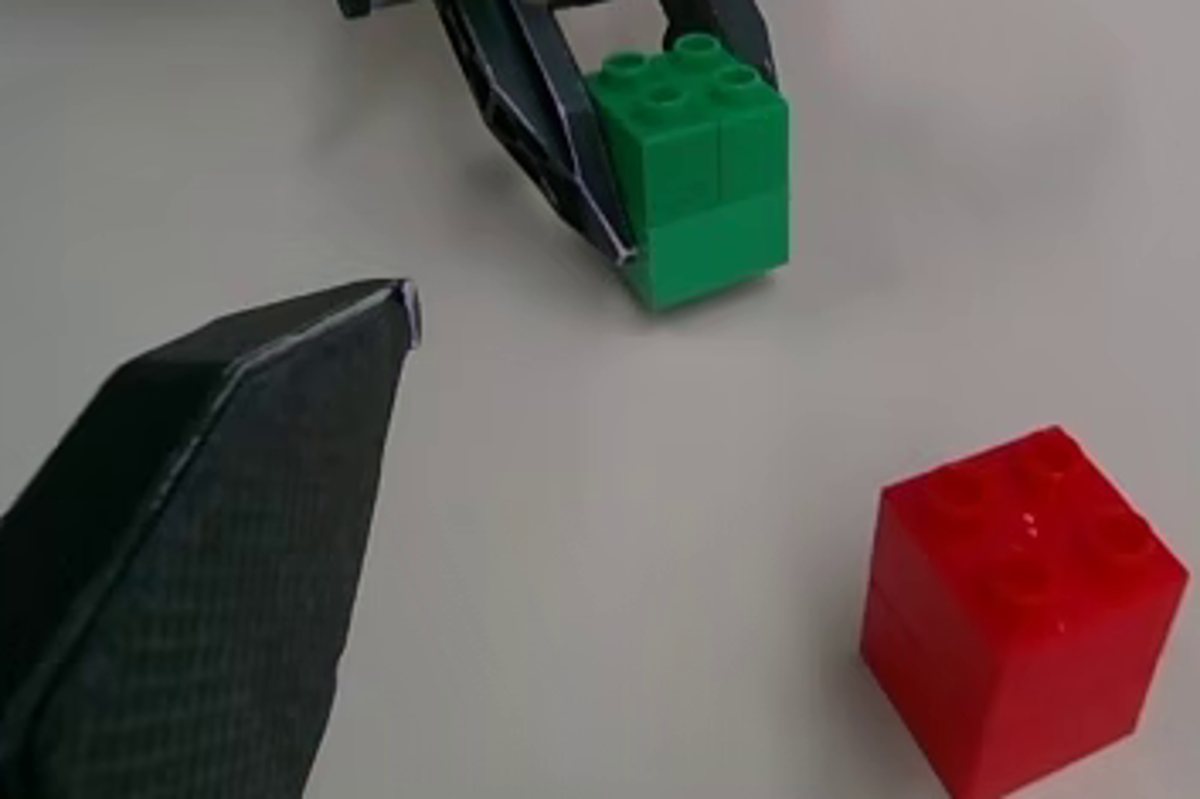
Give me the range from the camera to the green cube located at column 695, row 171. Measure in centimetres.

It's roughly 25.0 cm from the lens.

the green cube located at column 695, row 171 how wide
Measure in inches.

That'd be about 1.3 in.

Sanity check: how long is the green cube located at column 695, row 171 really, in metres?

My estimate is 0.050 m.

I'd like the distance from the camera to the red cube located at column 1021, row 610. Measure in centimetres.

Depth: 16.8 cm.

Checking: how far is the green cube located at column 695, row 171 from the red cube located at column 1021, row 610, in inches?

About 4.4 in, straight-line.

